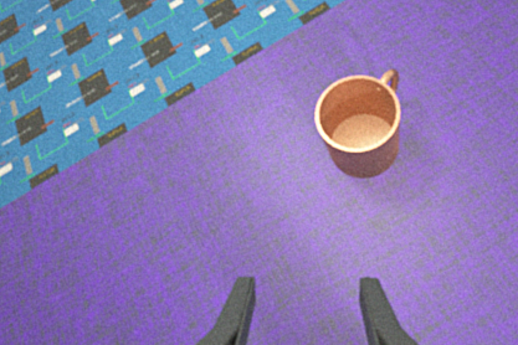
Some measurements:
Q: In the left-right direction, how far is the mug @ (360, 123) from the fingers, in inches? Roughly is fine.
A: 3 in right
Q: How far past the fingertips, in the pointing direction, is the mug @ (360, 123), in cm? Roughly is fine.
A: 39 cm
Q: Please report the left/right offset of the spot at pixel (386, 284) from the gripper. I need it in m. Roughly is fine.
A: 0.09 m right
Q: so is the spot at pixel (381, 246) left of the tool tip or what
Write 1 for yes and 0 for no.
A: 0
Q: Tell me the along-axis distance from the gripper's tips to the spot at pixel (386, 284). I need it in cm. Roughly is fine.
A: 28 cm
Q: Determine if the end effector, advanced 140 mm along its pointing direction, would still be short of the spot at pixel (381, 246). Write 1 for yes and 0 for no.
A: 1
